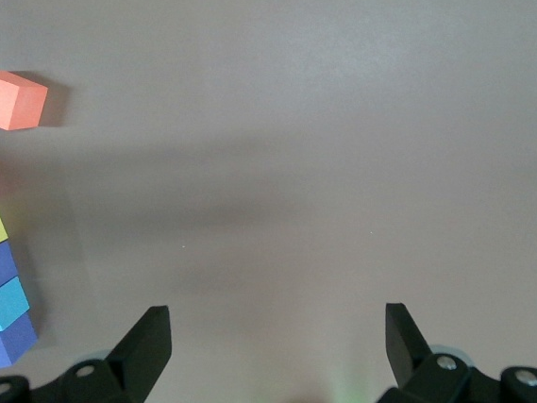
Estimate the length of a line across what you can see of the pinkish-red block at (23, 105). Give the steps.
Real size ≈ 6.9 cm
Endpoints: (23, 77), (23, 127)
Apparent size = 127 − 77 = 50 px
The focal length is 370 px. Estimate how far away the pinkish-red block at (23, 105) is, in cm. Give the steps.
Distance from the camera = focal length × real size ÷ apparent size = 370 × 6.9 ÷ 50 = 51.1 cm
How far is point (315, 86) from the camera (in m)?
0.544
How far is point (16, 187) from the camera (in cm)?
55.8
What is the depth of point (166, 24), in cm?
51.5
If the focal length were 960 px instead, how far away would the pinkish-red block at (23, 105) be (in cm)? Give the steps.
Distance from the camera = focal length × real size ÷ apparent size = 960 × 6.9 ÷ 50 = 132.5 cm
